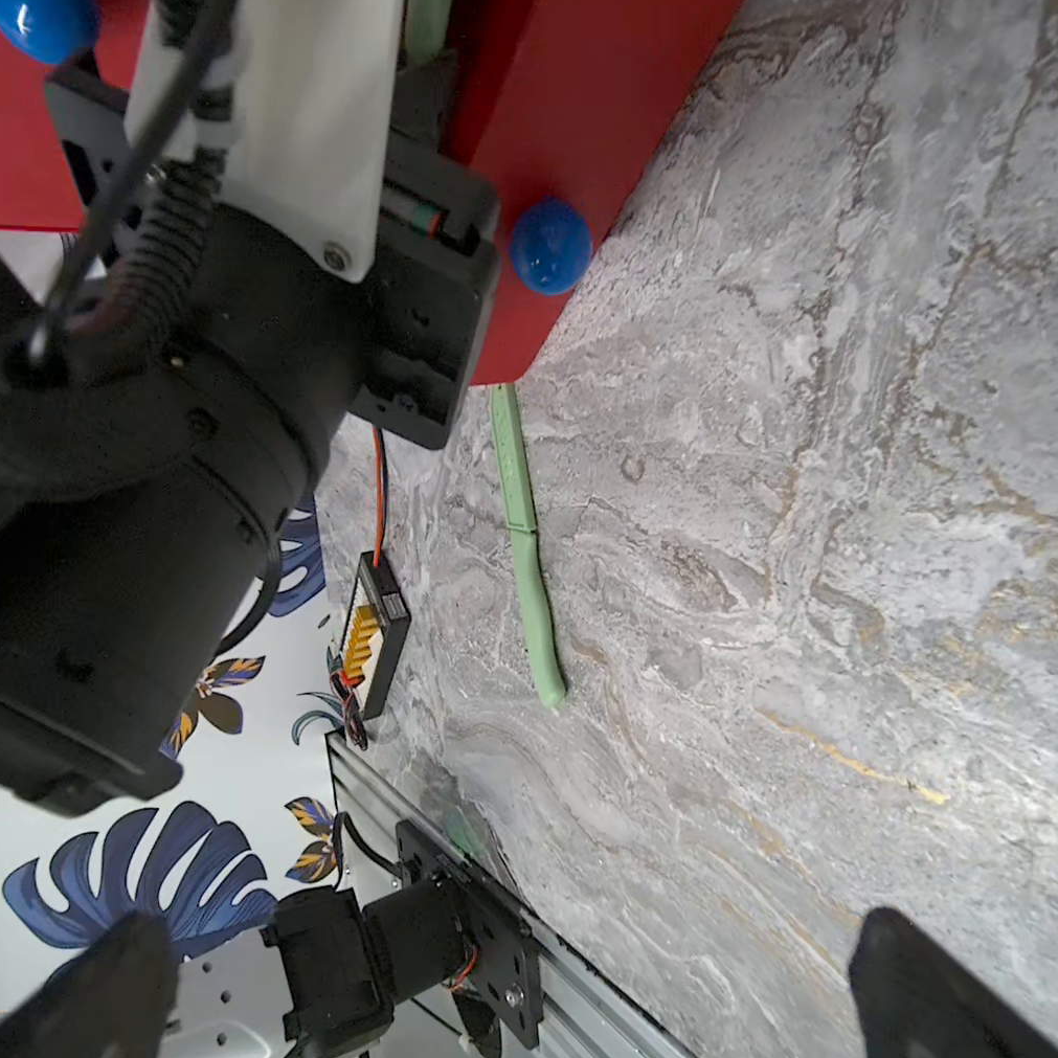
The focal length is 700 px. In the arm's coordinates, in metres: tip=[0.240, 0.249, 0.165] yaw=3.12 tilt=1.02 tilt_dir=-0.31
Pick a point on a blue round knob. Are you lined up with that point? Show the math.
Blue round knob: pixel (550, 232)
Spot straight below the gripper: (1046, 694)
Gap right in the image: about -0.150 m
Gap up in the image: about 0.120 m
Image right, in the arm's axes = (cos(yaw), sin(yaw)) = (cos(3.12), sin(3.12)) = (-1.000, 0.022)
Image up, in the arm's axes = (-sin(yaw), cos(yaw)) = (-0.022, -1.000)
Move = gap right * image right + gap up * image up = -0.150 * (-1.000, 0.022) + 0.120 * (-0.022, -1.000) = (0.147, -0.123) m
Target = tip + move = (0.240, 0.249) + (0.147, -0.123) = (0.387, 0.126) m
Length of the move = sqrt(0.147^2 + (-0.123)^2) = 0.192 m
Lined up (within 0.02 m)? 0.192 >= 0.02, so no
